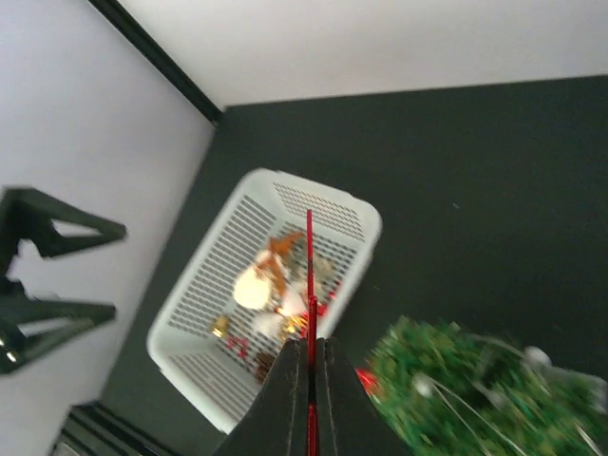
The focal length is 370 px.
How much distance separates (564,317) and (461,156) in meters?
0.272

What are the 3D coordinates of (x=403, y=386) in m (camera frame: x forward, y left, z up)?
(0.284, -0.079, -0.120)

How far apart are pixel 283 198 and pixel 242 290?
17.2cm

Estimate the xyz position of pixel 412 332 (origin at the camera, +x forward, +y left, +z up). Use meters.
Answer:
(0.308, -0.094, -0.085)

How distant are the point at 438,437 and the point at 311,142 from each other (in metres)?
0.597

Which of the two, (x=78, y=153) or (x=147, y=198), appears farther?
(x=147, y=198)

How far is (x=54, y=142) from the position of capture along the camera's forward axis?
665 millimetres

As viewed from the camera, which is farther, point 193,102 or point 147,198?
point 193,102

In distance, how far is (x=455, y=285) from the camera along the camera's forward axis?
1.680 ft

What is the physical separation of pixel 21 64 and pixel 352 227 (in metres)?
0.610

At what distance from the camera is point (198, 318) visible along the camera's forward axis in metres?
0.627

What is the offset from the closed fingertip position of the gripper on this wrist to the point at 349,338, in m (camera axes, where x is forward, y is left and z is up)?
(0.453, -0.069, -0.128)

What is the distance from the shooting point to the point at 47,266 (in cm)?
67.8

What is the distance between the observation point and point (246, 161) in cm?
80.9

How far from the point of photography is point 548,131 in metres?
0.538

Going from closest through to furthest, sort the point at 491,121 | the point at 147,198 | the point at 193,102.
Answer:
the point at 491,121 < the point at 147,198 < the point at 193,102

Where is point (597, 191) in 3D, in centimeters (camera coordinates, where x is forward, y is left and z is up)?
(47.9, -38.7, 4.9)

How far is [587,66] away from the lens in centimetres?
53.6

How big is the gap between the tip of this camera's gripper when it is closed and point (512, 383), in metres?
0.219

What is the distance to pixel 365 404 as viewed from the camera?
0.200 feet

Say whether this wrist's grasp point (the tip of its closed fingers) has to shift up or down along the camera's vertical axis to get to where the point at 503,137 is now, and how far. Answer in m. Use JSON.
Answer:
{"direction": "up", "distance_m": 0.175}

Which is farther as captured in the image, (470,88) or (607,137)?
(470,88)

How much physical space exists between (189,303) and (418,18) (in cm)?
56.9

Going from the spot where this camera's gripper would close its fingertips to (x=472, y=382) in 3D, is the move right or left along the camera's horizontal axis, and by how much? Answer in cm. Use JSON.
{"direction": "right", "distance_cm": 11.7}

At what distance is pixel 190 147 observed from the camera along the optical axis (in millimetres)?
929

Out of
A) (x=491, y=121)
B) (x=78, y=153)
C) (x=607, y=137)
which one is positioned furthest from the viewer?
(x=78, y=153)

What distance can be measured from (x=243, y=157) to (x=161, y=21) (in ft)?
1.005
